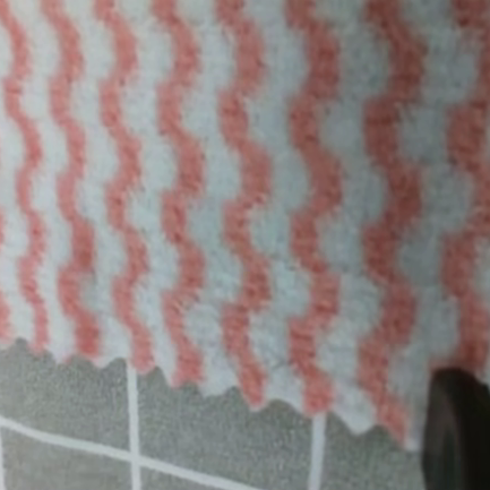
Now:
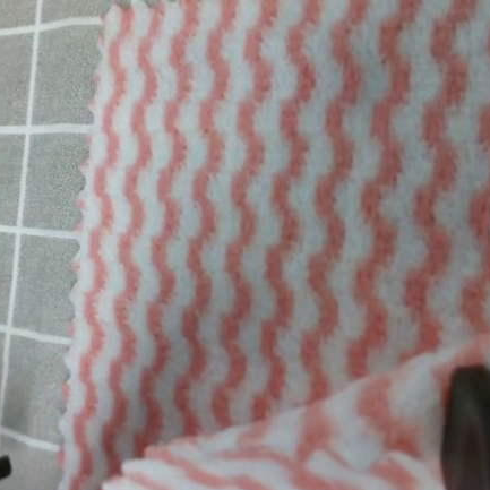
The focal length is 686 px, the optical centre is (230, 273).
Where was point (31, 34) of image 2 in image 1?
out of view
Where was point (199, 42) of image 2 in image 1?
out of view
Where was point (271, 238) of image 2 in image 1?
out of view
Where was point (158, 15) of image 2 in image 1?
out of view
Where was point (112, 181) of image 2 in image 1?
out of view
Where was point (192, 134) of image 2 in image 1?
out of view
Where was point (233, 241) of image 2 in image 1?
out of view
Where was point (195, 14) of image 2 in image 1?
out of view
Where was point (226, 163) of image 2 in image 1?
out of view
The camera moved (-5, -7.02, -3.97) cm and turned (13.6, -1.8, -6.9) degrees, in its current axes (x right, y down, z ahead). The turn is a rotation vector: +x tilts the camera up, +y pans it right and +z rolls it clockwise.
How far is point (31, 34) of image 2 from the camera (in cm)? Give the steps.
Match in image 1: out of view, so can't triangulate
Estimated depth ≈ 26.8 cm
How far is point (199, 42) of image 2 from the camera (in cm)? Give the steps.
Match in image 1: out of view, so can't triangulate
Estimated depth ≈ 22.4 cm
